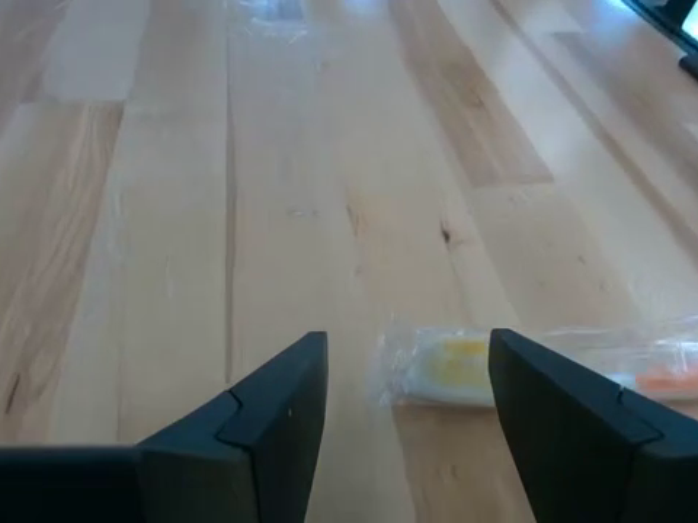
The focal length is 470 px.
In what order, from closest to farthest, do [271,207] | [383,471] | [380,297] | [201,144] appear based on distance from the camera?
[383,471], [380,297], [271,207], [201,144]

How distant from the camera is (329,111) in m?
0.217

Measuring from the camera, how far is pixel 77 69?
0.228m

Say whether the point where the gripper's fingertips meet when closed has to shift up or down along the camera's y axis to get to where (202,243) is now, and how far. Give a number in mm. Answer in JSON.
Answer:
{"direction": "up", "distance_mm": 26}

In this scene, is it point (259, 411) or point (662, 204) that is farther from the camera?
point (662, 204)

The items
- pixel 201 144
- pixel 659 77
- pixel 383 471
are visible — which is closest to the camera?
pixel 383 471

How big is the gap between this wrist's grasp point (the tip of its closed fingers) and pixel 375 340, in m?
0.032

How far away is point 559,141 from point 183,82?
0.177 m

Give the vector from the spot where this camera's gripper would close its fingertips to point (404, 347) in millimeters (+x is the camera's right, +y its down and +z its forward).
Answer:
(1, 5, 30)

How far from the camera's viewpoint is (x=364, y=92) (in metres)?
0.229

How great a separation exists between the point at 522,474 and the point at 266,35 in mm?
252

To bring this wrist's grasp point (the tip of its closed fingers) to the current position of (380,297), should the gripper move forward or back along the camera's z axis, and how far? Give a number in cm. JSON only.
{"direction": "forward", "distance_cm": 4.2}

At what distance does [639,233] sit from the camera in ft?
0.574

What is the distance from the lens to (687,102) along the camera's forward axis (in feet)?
0.789

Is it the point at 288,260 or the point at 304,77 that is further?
the point at 304,77

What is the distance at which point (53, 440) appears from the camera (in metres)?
0.118

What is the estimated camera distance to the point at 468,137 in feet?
0.688

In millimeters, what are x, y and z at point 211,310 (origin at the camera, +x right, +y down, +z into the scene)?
(-41, 15, 144)

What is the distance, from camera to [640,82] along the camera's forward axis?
0.830ft

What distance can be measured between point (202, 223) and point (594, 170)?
162 millimetres

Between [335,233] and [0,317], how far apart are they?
0.340 feet

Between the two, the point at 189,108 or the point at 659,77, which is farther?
the point at 659,77

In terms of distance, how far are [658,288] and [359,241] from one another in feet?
0.344

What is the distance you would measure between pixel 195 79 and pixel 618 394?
0.733ft

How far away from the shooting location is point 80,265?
0.503 ft

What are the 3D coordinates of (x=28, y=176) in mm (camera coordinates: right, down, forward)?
(-119, -31, 179)

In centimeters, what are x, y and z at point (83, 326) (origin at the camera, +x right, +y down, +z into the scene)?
(-7.7, 1.9, 13.9)
